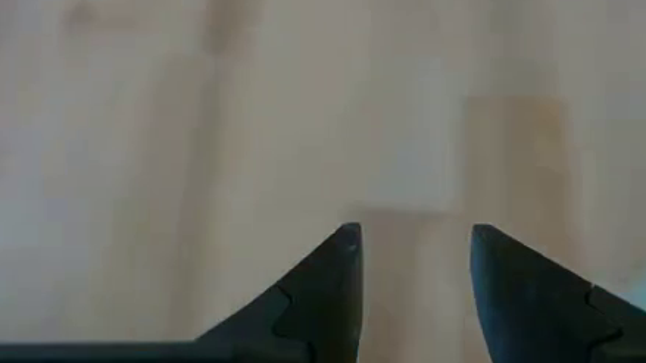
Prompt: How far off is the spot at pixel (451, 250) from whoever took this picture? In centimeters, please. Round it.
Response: 17 cm.

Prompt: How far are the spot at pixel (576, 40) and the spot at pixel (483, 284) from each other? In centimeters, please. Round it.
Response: 14 cm.

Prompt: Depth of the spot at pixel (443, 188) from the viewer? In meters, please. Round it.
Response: 0.17 m.

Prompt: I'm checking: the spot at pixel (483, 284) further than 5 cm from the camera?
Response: Yes.

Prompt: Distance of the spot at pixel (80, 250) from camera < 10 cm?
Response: No.

